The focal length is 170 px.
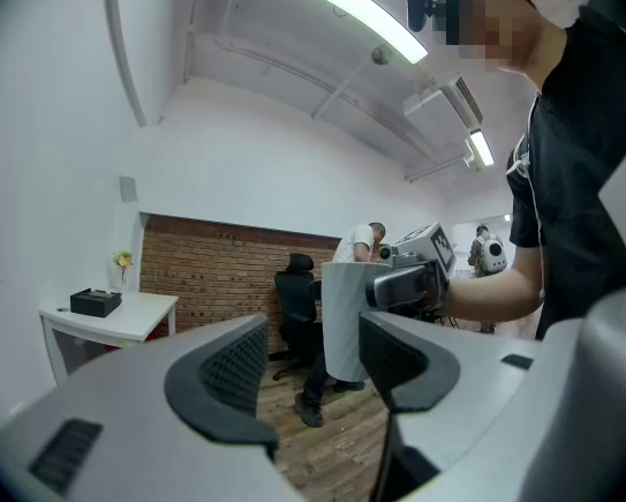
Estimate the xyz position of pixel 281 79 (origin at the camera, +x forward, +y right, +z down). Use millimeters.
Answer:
(1326, -338, -1809)

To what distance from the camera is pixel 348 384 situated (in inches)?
50.36

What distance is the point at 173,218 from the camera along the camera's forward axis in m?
1.26

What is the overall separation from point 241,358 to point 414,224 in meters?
3.31

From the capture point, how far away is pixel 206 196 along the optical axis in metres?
1.30

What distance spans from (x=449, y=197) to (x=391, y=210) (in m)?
2.38

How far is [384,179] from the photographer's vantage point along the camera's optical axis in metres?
2.43

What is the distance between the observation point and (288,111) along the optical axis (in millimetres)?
1670

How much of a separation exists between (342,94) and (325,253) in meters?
1.89

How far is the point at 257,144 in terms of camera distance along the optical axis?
1.50m

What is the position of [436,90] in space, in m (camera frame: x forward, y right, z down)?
(1.064, 1.217, -1.534)

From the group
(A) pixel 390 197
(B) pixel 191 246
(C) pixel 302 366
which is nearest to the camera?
(B) pixel 191 246

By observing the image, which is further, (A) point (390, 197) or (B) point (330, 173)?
(A) point (390, 197)

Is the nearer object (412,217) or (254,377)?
(254,377)

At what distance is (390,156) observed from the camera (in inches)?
101.12

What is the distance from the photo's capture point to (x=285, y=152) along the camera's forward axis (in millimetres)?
1648

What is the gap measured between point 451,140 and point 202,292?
325.3 centimetres
